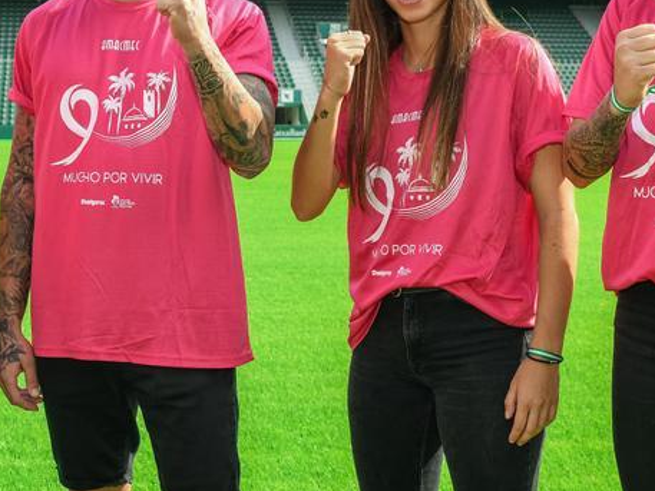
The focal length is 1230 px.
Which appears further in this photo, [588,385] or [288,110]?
[288,110]

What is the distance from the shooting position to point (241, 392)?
6.83 metres

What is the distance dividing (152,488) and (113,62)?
8.50 ft

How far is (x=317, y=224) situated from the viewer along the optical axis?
51.1 feet

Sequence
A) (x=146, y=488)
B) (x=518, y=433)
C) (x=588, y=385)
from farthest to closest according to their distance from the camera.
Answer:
(x=588, y=385)
(x=146, y=488)
(x=518, y=433)

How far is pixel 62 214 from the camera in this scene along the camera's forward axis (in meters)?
3.25

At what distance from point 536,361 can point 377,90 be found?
2.62 ft

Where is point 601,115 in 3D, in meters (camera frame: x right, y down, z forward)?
(0.63, -0.30, 2.98)

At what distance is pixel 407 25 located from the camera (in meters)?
3.29

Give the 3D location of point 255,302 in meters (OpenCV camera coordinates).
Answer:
(-0.57, 0.45, 9.78)

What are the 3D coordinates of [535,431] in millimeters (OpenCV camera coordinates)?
(487, 443, 3048)

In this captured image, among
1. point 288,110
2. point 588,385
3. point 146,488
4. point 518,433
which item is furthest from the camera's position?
point 288,110

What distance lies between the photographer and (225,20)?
331 cm

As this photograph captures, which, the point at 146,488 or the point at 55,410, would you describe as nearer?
the point at 55,410

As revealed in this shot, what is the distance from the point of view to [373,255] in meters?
3.22

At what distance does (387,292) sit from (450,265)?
0.56 ft

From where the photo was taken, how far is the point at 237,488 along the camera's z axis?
326 centimetres

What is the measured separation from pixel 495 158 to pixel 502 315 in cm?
39

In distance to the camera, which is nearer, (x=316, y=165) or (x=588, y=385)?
(x=316, y=165)

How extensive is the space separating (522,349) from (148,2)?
1.33 metres

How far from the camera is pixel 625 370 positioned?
3.04m

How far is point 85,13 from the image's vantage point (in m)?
3.31

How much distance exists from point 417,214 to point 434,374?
404mm
